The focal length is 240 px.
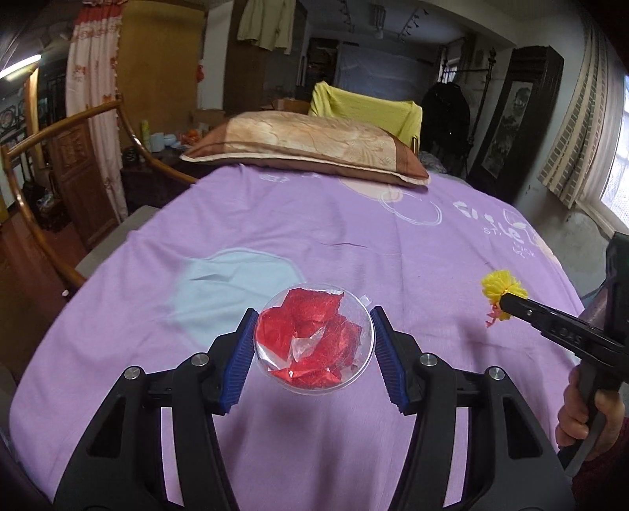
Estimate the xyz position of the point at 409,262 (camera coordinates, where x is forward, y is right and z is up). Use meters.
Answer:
(0.333, 0.137, -0.016)

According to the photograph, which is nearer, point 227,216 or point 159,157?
point 227,216

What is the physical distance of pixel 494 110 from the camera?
1.40 metres

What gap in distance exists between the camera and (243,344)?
8.8cm

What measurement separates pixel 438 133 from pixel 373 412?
8.212ft

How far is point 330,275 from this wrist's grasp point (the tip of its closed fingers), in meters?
0.16

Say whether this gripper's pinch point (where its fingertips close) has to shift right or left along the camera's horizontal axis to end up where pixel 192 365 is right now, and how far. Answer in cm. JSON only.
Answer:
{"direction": "left", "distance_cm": 4.1}

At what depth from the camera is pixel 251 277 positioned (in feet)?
0.88

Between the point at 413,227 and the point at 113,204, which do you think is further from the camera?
the point at 113,204

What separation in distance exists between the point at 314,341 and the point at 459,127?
2.51 metres

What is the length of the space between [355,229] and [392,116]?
1003mm

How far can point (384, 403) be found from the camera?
0.18 meters

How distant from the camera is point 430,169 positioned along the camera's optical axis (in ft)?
6.59

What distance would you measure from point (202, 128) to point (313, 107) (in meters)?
1.36

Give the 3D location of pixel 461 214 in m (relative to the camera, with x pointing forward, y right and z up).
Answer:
(0.505, 0.354, 0.091)

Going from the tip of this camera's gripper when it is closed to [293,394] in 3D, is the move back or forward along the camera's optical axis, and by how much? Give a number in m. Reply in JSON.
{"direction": "forward", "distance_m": 0.046}

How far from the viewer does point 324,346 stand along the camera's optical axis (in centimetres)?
10.6

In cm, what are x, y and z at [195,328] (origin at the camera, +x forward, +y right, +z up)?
(20.5, -11.6, -7.4)

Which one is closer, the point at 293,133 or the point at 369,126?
the point at 293,133

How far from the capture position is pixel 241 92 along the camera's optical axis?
184.5cm

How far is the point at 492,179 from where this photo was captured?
1460mm

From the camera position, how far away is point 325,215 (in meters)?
0.40

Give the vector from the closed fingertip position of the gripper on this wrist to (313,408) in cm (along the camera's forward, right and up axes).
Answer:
(3.9, -0.1, -9.4)

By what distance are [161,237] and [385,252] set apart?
1.043ft

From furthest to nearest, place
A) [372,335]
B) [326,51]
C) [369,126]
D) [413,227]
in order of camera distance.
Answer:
[326,51] → [369,126] → [413,227] → [372,335]

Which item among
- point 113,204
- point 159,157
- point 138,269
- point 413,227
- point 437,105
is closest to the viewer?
point 138,269

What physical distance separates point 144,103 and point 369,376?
83.99 inches
